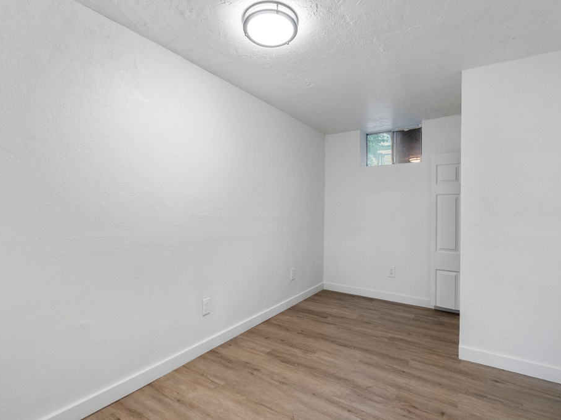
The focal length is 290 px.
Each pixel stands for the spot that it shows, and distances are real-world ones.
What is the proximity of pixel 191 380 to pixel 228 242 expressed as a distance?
42.4 inches

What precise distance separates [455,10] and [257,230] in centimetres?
224

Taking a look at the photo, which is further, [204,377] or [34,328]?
[204,377]

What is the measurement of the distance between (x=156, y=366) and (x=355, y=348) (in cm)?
155

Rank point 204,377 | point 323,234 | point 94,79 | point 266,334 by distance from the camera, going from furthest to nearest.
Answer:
1. point 323,234
2. point 266,334
3. point 204,377
4. point 94,79

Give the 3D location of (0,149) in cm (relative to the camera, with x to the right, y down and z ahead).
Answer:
(-129, -28, 138)

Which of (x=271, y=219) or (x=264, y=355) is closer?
(x=264, y=355)

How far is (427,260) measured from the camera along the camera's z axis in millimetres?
3479

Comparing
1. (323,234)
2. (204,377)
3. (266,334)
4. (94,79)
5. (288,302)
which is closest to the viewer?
(94,79)

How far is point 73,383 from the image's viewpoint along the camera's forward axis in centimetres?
162

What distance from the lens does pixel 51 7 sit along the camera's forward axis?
1522mm

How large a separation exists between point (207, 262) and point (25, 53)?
1.67 metres

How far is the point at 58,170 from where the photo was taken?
1.56 m

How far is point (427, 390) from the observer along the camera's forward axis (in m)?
1.87

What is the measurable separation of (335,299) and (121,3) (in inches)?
139

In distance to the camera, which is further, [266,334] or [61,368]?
[266,334]

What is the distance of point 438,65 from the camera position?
219 cm

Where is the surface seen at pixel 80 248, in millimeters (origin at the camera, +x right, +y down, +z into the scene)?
(-1109, 215, 1647)

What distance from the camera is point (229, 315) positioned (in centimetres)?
263

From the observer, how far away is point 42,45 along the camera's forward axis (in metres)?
1.50

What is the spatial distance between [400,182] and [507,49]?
188 centimetres

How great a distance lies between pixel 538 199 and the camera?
2.01m

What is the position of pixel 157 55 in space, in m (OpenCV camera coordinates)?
(-0.84, -1.06, 2.02)
